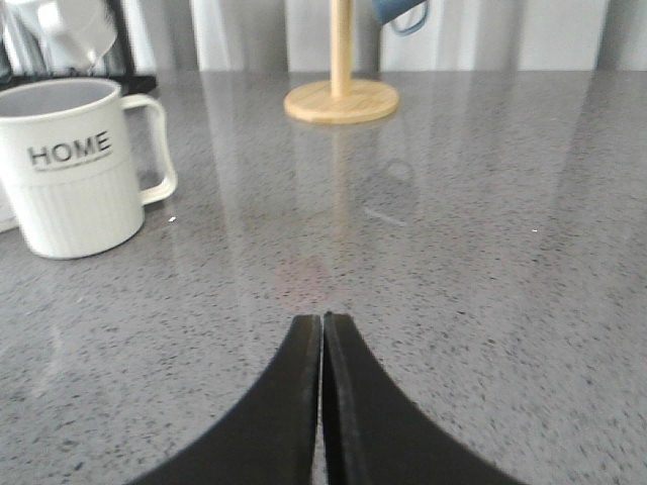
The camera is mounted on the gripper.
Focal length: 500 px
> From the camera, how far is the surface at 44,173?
Measured from the camera, the surface at 44,173 is 29.5 cm away.
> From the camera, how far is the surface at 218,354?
Measured from the camera, the surface at 218,354 is 25.0 cm away.
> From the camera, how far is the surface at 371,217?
Measured from the camera, the surface at 371,217 is 36.4 cm away.
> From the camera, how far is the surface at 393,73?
Measured from the camera, the surface at 393,73 is 69.3 cm away.
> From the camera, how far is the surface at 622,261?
Measured from the camera, the surface at 622,261 is 30.7 cm away.
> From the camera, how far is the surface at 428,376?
Measured from the camera, the surface at 428,376 is 23.2 cm away.
